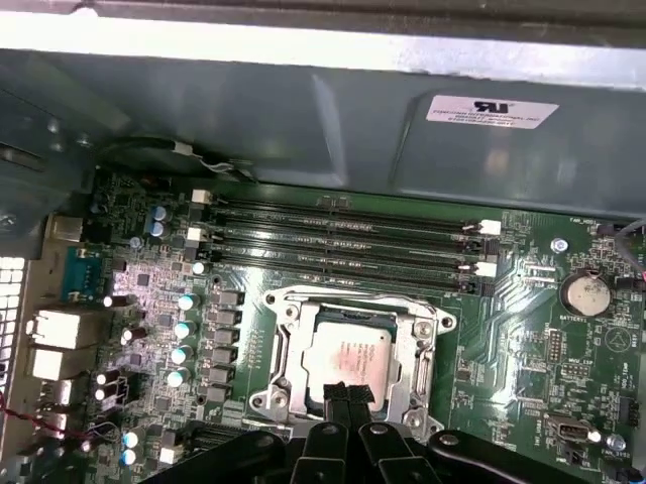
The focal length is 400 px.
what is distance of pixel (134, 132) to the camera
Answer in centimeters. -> In this image, the depth of pixel (134, 132) is roughly 17 centimeters.
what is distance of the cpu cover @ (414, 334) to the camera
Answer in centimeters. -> In this image, the depth of the cpu cover @ (414, 334) is roughly 20 centimeters.
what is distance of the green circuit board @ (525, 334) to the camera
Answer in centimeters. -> In this image, the depth of the green circuit board @ (525, 334) is roughly 20 centimeters.
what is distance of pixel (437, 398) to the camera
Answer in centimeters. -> In this image, the depth of pixel (437, 398) is roughly 21 centimeters.
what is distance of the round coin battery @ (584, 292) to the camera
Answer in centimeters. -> In this image, the depth of the round coin battery @ (584, 292) is roughly 20 centimeters.
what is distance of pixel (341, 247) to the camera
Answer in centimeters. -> In this image, the depth of pixel (341, 247) is roughly 21 centimeters.
